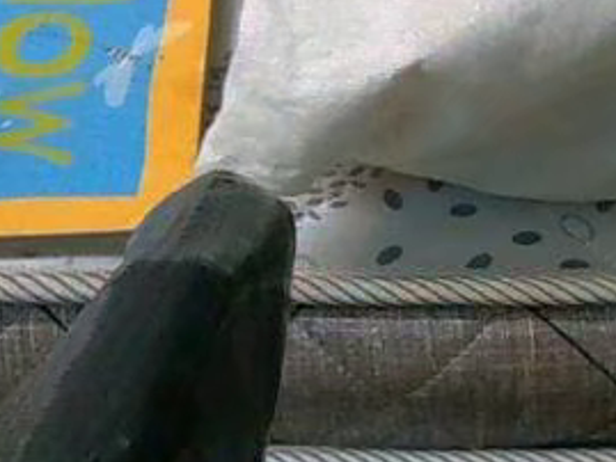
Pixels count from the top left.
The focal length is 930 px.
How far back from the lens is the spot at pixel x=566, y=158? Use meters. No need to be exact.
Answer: 0.25 meters.
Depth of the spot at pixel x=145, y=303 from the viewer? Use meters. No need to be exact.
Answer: 0.07 meters.
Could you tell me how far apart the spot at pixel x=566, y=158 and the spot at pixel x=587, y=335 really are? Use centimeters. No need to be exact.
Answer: 6 centimeters.
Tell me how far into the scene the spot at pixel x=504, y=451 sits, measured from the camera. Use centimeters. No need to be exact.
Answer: 31 centimeters.
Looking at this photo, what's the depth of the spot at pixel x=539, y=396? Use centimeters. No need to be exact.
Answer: 29 centimeters.
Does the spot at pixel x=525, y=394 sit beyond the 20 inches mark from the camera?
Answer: No.
